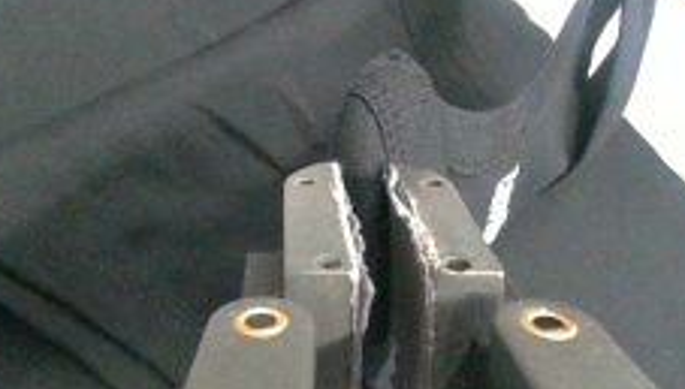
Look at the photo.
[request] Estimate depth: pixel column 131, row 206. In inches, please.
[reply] 7.2 inches
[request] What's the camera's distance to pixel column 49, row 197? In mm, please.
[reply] 170 millimeters
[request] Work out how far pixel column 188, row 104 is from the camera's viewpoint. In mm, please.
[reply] 208 millimeters
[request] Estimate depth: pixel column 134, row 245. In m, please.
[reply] 0.177 meters
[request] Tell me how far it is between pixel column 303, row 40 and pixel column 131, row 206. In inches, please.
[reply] 4.0 inches
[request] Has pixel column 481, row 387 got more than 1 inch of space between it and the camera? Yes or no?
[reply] yes
